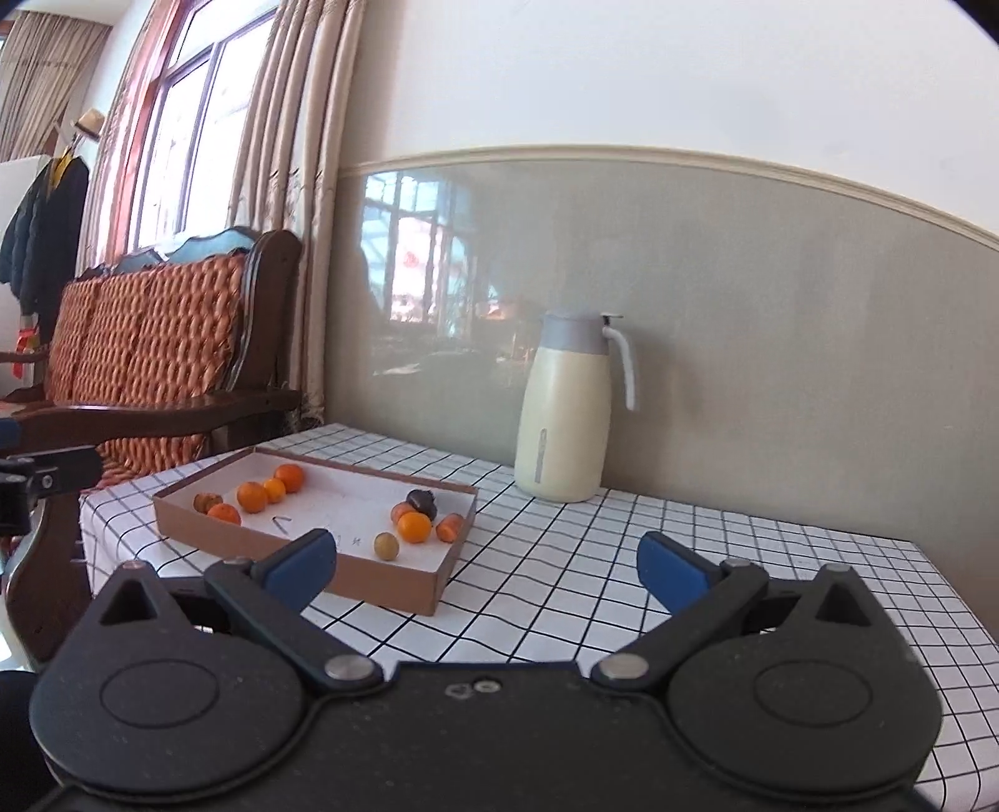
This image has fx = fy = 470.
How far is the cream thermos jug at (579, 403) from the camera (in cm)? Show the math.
Physical span ≈ 27.5 cm
Endpoints: (561, 503), (596, 312)
Apparent span = sqrt((596 - 561)^2 + (503 - 312)^2) = 194 px
Depth = focal length * physical span / apparent span = 470 * 27.5 / 194 = 66.6 cm
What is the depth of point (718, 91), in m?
0.587
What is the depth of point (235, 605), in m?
0.068
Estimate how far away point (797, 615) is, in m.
0.063
